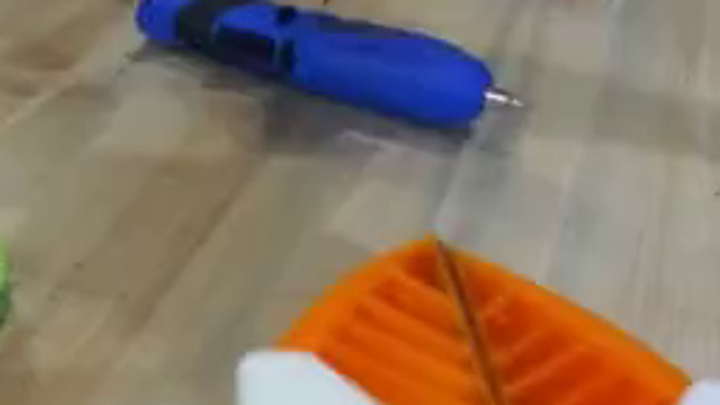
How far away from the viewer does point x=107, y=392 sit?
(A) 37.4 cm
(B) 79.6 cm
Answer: A
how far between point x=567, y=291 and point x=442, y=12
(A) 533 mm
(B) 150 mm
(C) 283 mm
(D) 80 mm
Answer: C
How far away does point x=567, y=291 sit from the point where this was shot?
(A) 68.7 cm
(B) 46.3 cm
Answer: B
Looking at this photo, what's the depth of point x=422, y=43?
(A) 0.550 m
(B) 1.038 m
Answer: A
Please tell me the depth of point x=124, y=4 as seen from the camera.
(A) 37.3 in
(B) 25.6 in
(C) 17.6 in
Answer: B
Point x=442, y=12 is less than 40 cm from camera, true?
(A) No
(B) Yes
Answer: A
